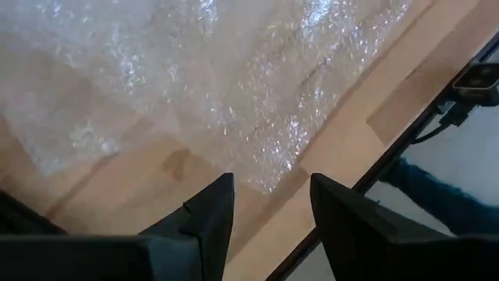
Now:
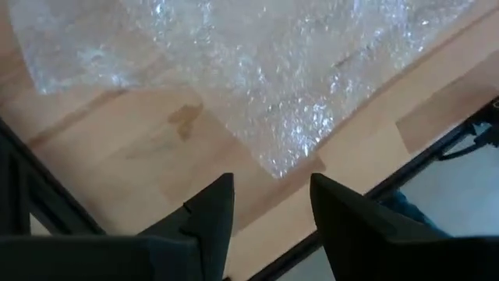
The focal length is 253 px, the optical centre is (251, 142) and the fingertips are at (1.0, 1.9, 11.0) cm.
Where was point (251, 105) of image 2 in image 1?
[230, 141]
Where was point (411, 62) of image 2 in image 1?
[368, 65]
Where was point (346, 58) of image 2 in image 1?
[307, 78]
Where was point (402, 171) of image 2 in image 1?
[380, 162]
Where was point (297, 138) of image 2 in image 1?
[278, 157]
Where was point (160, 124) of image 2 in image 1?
[155, 172]
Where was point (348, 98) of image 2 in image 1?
[317, 112]
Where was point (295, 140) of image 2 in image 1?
[276, 160]
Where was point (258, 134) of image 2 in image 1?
[242, 163]
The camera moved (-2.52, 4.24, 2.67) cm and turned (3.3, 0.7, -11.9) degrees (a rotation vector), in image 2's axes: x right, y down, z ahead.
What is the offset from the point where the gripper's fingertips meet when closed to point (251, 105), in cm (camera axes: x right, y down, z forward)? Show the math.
Match in image 1: (230, 141)
Lens distortion: small
With the camera's turn undone = (230, 141) rotated by (-3.3, -0.7, 11.9) degrees = (226, 151)
Parallax in y = 151 - 105 = 46 px
Pixels from centre = 151 - 142 = 9 px
Depth = (focal length · move down - pixels from centre · move ahead) / parallax = (253 · 4.24 - 9 · 2.67) / 46 = (1072.72 - 24.03) / 46 = 1048.69 / 46 = 22.8 cm
Right of the camera = (x - centre x) · depth / focal length = (251 - 251) · 22.8 / 253 = 0.0 cm
Down from the camera = (y - centre y) · depth / focal length = (105 - 142) · 22.8 / 253 = -3.3 cm
Offset = (right, down, depth) - fingertips = (0.0, -3.3, 22.8) - (1.0, 1.9, 11.0) = (-1.0, -5.2, 11.8) cm
Would the fingertips close on that exact spot? no
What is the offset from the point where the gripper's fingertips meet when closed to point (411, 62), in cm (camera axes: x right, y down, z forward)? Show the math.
Match in image 1: (368, 65)
Lens distortion: small
With the camera's turn undone = (368, 65) rotated by (-3.3, -0.7, 11.9) degrees = (374, 106)
Parallax in y = 106 - 62 = 44 px
Pixels from centre = 106 - 142 = -36 px
Depth = (focal length · move down - pixels from centre · move ahead) / parallax = (253 · 4.24 - (-36) · 2.67) / 44 = (1072.72 - (-96.12)) / 44 = 1168.84 / 44 = 26.6 cm
Right of the camera ≈ 17.0 cm
Down from the camera ≈ -8.6 cm
Offset = (right, down, depth) - fingertips = (17.0, -8.6, 26.6) - (1.0, 1.9, 11.0) = (16.0, -10.5, 15.6) cm
Would the fingertips close on that exact spot? no
